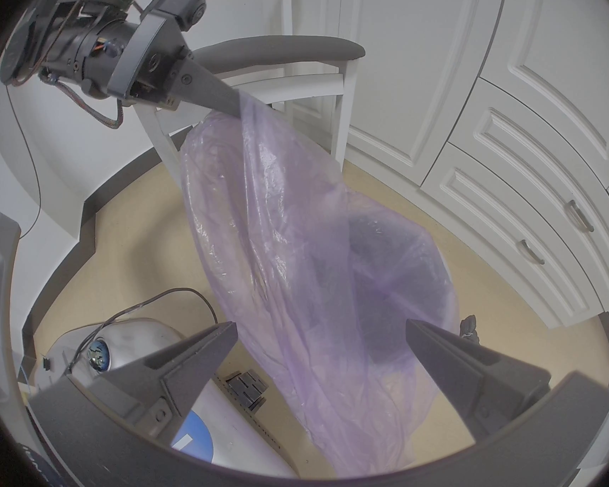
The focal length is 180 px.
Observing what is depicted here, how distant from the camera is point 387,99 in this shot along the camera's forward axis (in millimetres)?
396

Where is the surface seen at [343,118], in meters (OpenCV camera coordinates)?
(0.075, -0.250, 0.316)

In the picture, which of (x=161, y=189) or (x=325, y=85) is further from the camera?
(x=161, y=189)

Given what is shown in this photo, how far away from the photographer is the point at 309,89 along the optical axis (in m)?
0.245

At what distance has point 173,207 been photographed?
1.972ft

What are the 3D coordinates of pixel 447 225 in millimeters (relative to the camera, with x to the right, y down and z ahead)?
(483, -56, 518)

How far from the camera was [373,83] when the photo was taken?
0.390 m

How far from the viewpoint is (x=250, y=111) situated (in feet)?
0.345

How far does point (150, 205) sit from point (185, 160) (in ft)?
2.506

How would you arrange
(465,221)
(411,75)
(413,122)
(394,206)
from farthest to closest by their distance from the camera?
(394,206) > (465,221) > (413,122) > (411,75)

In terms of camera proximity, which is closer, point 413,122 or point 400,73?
point 400,73

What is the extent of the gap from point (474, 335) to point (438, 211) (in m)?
0.399

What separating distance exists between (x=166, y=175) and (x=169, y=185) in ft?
0.307

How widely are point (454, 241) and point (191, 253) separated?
84.2 cm

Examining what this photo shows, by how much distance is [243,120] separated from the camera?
0.338 feet

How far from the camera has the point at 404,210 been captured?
57.4 cm

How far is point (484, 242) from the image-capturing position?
16.85 inches

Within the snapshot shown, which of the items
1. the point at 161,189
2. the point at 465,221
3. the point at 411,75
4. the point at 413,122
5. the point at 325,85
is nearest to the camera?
the point at 325,85

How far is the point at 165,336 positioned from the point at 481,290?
2.513 feet

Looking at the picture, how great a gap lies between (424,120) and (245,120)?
500 mm

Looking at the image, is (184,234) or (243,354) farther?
(184,234)

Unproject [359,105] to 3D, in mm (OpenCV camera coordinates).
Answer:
(170, -436, 476)

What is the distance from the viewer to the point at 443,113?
0.312 meters
